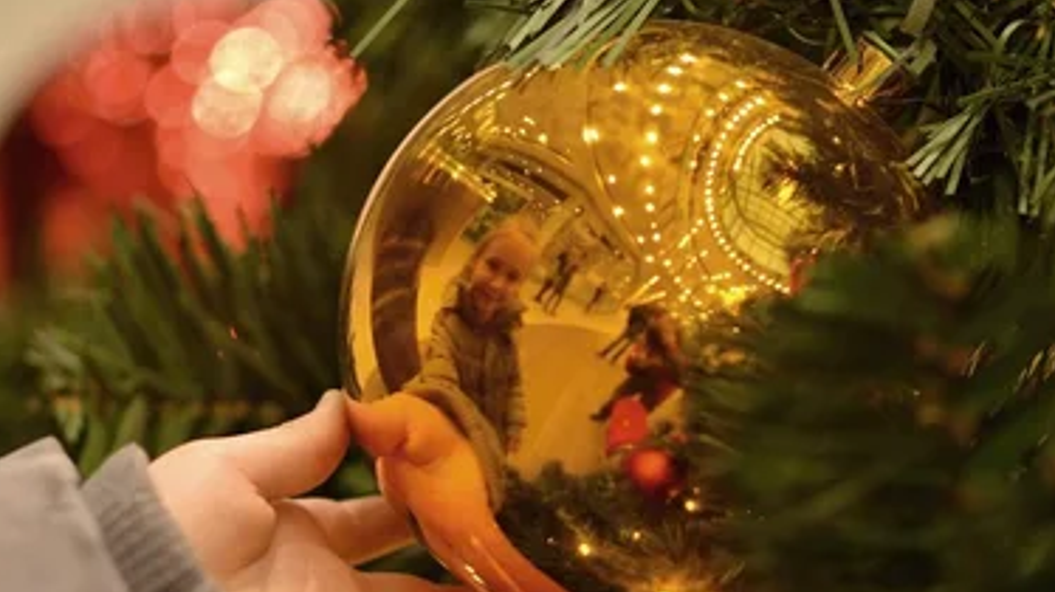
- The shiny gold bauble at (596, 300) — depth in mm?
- Roughly 585 mm from the viewpoint.
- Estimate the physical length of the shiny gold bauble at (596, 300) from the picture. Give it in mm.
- I'd say 122 mm.
